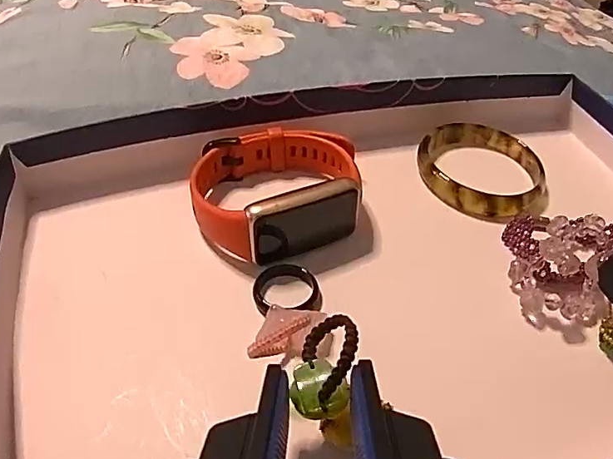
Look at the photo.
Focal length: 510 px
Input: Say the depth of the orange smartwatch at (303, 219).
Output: roughly 17.9cm
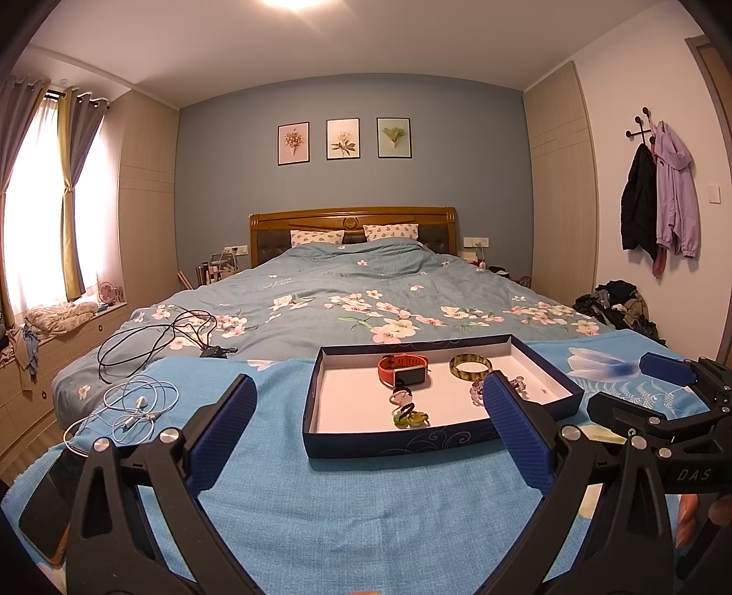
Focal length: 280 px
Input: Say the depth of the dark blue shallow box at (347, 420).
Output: roughly 27.6cm
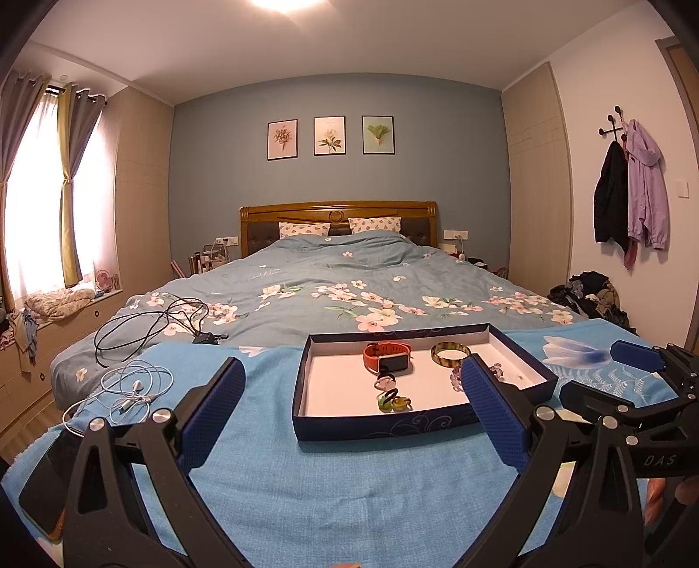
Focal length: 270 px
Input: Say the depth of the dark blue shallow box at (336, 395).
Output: roughly 29.5cm
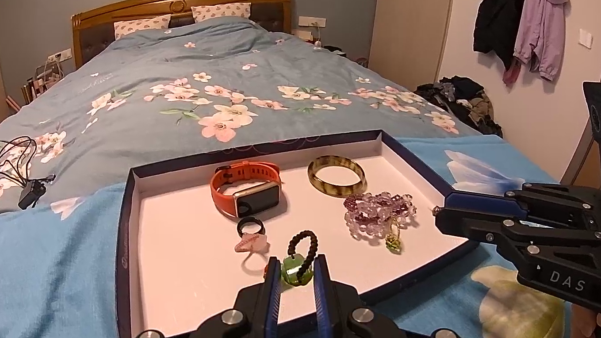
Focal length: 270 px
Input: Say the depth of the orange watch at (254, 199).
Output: roughly 22.9cm
